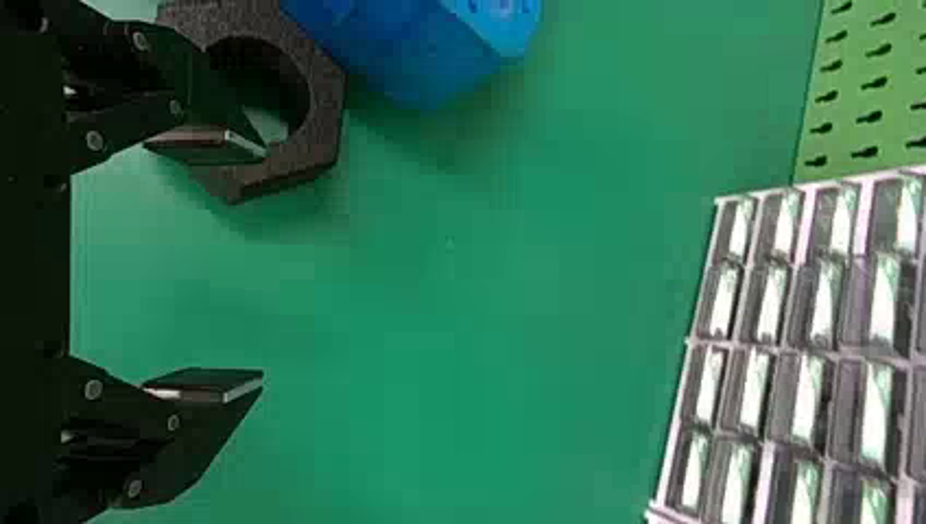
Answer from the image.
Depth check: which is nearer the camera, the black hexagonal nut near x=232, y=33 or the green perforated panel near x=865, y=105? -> Going with the black hexagonal nut.
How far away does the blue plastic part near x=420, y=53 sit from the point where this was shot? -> Close to 25.3 centimetres.
